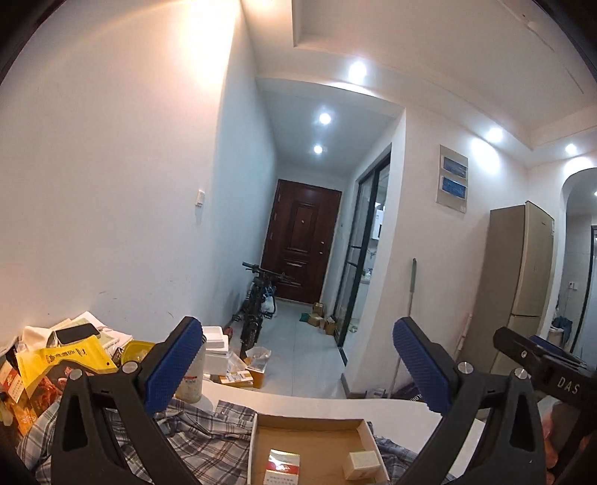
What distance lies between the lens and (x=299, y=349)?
2.368 meters

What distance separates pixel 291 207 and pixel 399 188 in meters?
2.832

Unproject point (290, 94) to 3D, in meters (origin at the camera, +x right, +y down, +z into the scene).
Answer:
(-0.075, -1.392, 1.685)

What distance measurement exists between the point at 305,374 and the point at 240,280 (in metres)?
1.428

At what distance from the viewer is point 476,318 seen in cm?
143.2

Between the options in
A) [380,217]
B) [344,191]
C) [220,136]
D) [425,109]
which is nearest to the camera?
[220,136]

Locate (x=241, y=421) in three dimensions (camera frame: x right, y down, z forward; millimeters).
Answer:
(-122, 367, 385)

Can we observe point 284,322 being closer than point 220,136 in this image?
No

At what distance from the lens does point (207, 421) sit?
1.108ft

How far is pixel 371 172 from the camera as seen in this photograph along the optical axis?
2663 millimetres

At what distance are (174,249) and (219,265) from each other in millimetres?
824

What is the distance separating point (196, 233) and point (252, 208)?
1.413 m

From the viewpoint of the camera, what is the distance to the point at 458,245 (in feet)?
4.871

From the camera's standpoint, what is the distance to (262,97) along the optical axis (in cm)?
182.9

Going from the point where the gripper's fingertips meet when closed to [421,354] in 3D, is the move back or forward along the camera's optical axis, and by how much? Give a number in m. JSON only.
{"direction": "back", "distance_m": 0.053}

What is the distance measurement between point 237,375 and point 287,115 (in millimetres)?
2501

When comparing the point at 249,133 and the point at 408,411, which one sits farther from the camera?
the point at 249,133

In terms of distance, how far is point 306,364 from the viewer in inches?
81.30

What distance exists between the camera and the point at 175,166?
35.21 inches

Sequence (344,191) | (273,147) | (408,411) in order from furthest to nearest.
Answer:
(344,191)
(273,147)
(408,411)

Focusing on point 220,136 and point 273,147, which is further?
point 273,147

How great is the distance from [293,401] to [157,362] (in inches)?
22.23

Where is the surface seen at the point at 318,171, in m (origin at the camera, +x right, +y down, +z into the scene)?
(0.362, -1.474, 4.001)

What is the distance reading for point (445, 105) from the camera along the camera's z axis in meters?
1.313

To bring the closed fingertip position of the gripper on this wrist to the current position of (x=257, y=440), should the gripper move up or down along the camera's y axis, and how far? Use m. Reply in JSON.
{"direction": "down", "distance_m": 0.338}

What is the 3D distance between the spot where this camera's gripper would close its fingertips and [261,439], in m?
0.403

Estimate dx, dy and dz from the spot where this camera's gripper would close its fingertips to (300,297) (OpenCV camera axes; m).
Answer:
(0.030, 0.815, 4.091)
